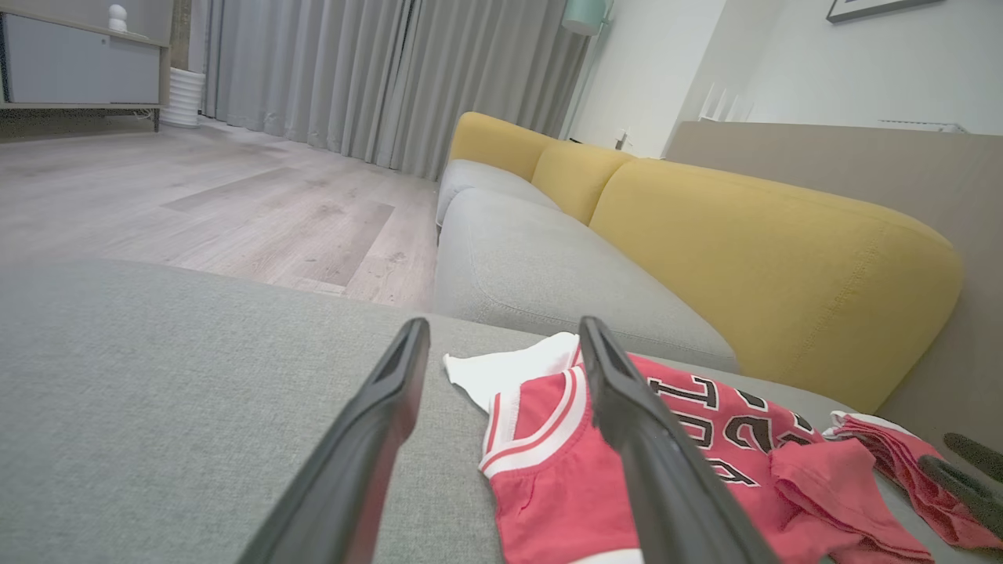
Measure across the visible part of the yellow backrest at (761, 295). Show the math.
Physical size ≈ 41.0 cm
Opposite edges: (740, 365), (796, 187)
Size in the image = sqrt((796 - 740)^2 + (365 - 187)^2) = 187 px
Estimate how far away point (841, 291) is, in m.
0.658
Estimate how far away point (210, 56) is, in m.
2.863
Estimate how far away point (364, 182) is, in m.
2.614
